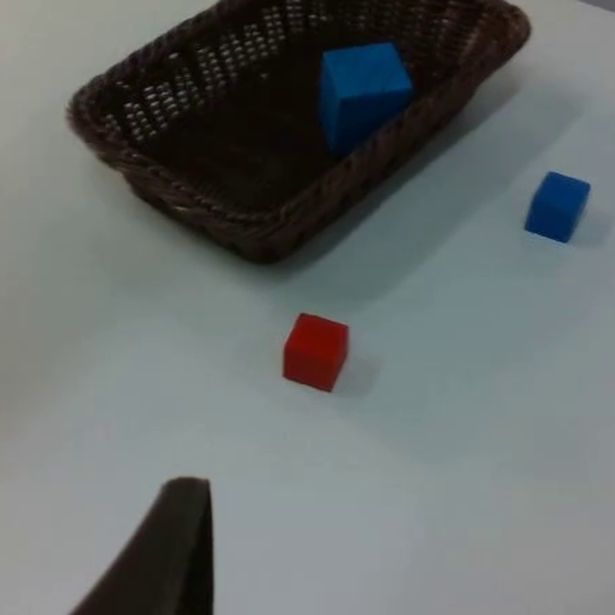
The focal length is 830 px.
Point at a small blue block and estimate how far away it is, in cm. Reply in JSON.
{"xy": [559, 206], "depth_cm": 52.3}
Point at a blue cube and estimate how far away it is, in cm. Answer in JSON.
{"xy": [364, 88], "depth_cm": 54.7}
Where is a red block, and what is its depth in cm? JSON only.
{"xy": [315, 352], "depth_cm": 45.6}
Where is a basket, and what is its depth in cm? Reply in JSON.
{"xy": [181, 190], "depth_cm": 49.9}
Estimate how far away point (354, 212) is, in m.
0.570
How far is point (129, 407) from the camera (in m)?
0.473
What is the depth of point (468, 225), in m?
0.557
